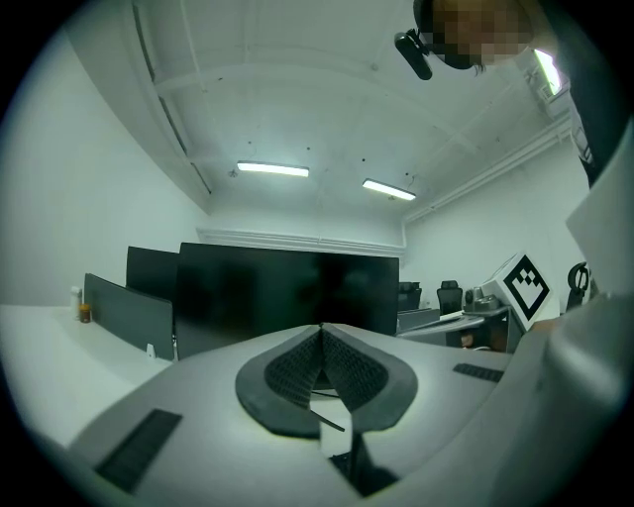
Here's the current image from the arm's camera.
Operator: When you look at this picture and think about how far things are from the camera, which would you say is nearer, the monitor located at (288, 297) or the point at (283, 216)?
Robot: the monitor located at (288, 297)
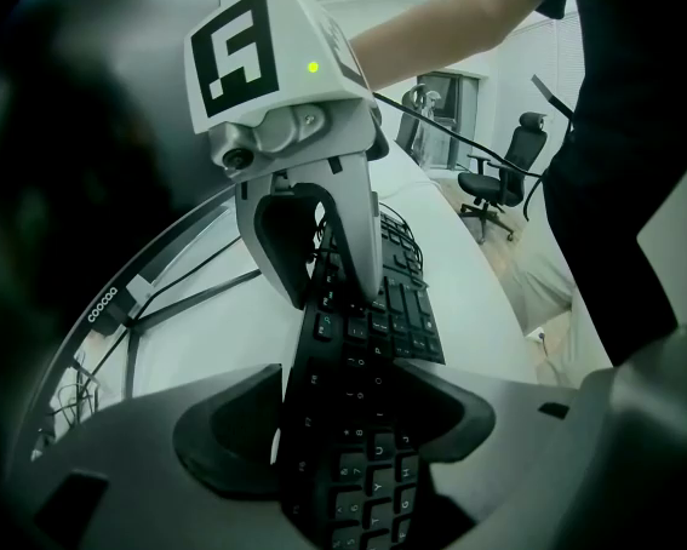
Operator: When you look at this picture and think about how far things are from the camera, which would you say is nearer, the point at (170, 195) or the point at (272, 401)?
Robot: the point at (272, 401)
